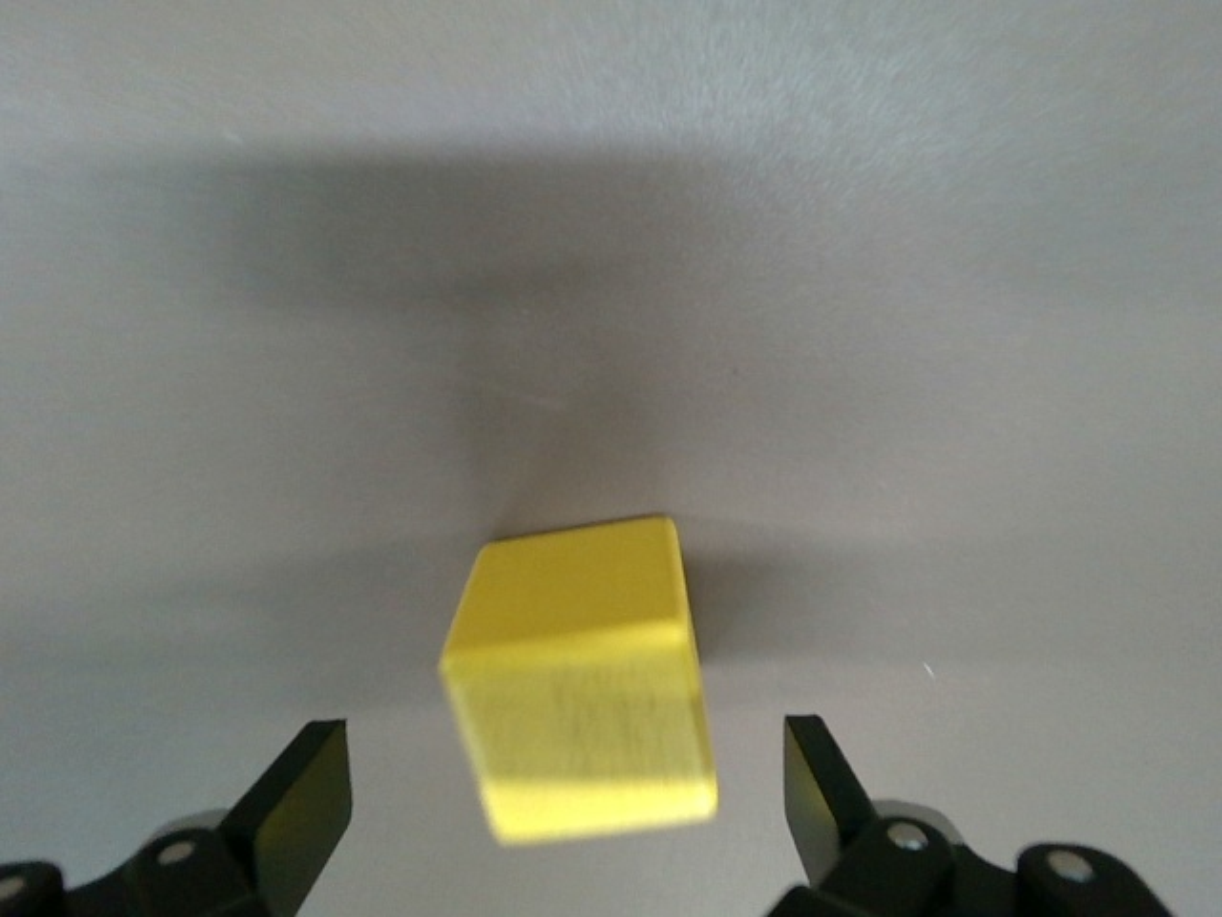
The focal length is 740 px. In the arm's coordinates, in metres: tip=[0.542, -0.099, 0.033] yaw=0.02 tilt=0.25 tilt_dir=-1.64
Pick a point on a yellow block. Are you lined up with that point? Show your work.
Yellow block: pixel (585, 707)
Going straight down, the gripper lands at: (567, 730)
Offset right in the image ≈ 0.005 m
Offset up in the image ≈ 0.018 m
Image right, in the arm's axes = (cos(yaw), sin(yaw)) = (cos(0.02), sin(0.02)) = (1.000, 0.020)
Image up, in the arm's axes = (-sin(yaw), cos(yaw)) = (-0.020, 1.000)
Move = offset right × image right + offset up × image up = 0.005 × (1.000, 0.020) + 0.018 × (-0.020, 1.000) = (0.005, 0.018) m
Goal = tip + move = (0.542, -0.099) + (0.005, 0.018) = (0.547, -0.081) m
Length of the move = √(0.005² + 0.018²) = 0.019 m
Lined up (within 0.02 m)? 0.019 < 0.02, so yes
